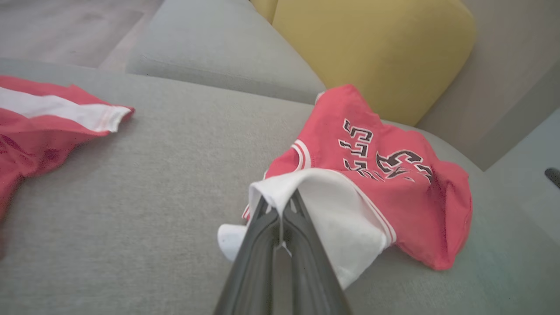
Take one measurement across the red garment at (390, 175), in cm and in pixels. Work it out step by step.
Physical span ≈ 22.3 cm
Opposite edges: (303, 128), (470, 219)
Span in pixels = √((470 - 303)² + (219 - 128)²) = 190 px
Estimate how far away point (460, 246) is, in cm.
22.7
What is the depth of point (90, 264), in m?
0.13
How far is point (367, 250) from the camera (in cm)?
13.2
